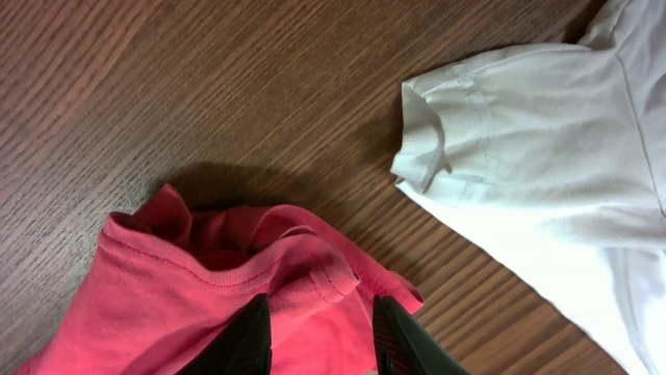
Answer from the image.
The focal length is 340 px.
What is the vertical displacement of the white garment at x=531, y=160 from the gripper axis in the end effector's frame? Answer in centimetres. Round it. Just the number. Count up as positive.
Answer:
+2
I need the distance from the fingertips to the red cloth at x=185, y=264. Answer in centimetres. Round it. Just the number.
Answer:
6
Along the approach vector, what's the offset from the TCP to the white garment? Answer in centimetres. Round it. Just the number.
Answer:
6
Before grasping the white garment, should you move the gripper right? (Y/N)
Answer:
Y
